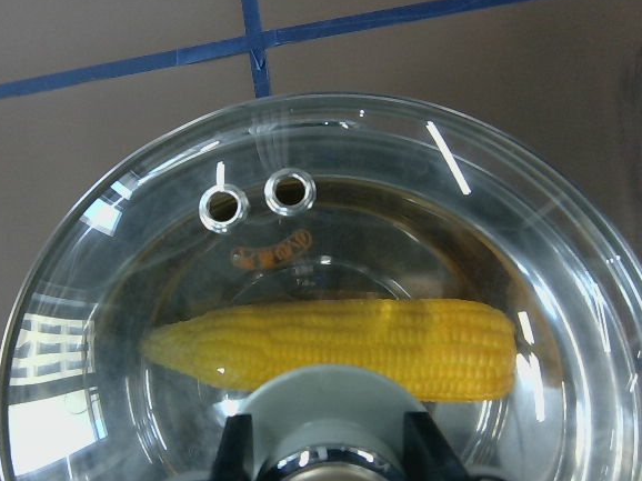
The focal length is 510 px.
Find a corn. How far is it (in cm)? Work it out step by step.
Pixel: (448, 350)
Edges: (140, 349), (514, 349)
Size in pixels = 514 − 140 = 374 px
True size ≈ 17.2 cm
Distance from the camera = focal length × true size / size in pixels = 510 × 17.2 / 374 = 23.5 cm
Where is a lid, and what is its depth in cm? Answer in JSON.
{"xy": [332, 196], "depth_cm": 23.4}
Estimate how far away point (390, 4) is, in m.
0.311
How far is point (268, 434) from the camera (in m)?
0.151
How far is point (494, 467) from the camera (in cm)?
27.1
